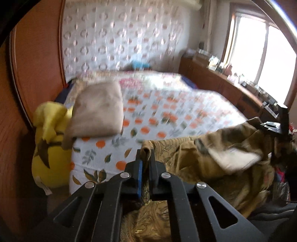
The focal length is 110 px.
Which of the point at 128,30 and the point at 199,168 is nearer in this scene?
the point at 199,168

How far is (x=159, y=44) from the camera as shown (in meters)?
1.71

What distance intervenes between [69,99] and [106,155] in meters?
0.71

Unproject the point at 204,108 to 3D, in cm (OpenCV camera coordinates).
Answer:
(21.5, -6.4, 38.2)

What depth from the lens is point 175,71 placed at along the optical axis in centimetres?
215.4

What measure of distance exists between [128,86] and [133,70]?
3.182 ft

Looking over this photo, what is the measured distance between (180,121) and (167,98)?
0.12m

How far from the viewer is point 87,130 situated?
8.56 inches

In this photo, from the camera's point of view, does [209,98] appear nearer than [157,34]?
Yes

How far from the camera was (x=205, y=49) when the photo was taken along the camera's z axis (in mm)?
1654

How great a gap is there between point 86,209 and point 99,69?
6.932 feet

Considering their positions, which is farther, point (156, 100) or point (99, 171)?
point (156, 100)

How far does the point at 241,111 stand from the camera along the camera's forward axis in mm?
1144

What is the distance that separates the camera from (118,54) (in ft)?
5.44

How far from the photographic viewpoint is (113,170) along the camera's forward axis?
18.1 centimetres

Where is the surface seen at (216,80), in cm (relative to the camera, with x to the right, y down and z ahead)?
(108.0, -69.2, 141.6)

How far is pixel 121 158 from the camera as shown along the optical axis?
0.658ft
